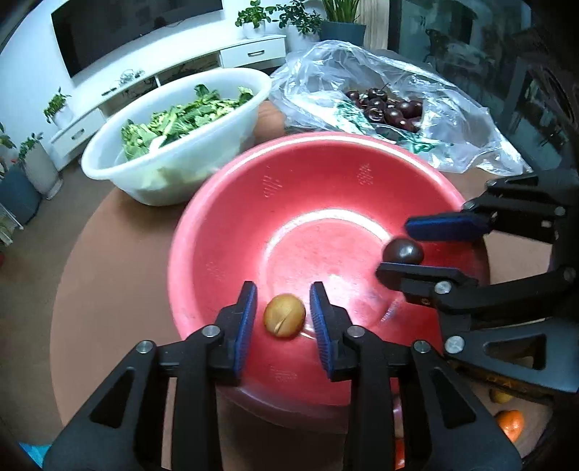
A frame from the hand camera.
For the yellowish fruit at pixel (284,316), the width is 0.027 m.
